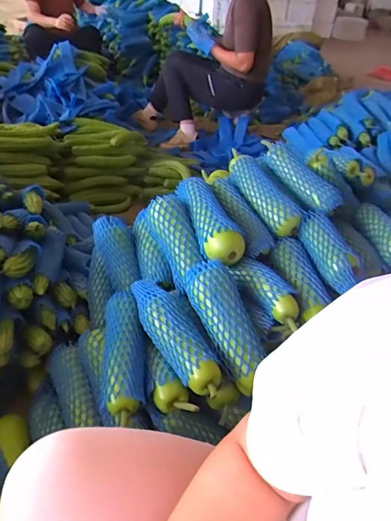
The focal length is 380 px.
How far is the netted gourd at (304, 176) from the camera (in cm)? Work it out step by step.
Endpoints: (261, 141), (339, 207)
Actual size ≈ 23.1 cm
Size in the image = √((339 - 261)² + (207 - 141)²) = 102 px
Distance = focal length · actual size / size in the image = 380 · 23.1 / 102 = 86.1 cm
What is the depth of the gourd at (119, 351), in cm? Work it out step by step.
Endpoints: (128, 290), (120, 426)
Actual size ≈ 24.5 cm
Size in the image = √((128 - 120)² + (426 - 290)²) = 136 px
Distance = focal length · actual size / size in the image = 380 · 24.5 / 136 = 68.5 cm
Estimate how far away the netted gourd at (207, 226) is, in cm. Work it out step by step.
Endpoints: (193, 177), (231, 265)
Actual size ≈ 20.8 cm
Size in the image = √((231 - 193)² + (265 - 177)²) = 96 px
Distance = focal length · actual size / size in the image = 380 · 20.8 / 96 = 82.3 cm
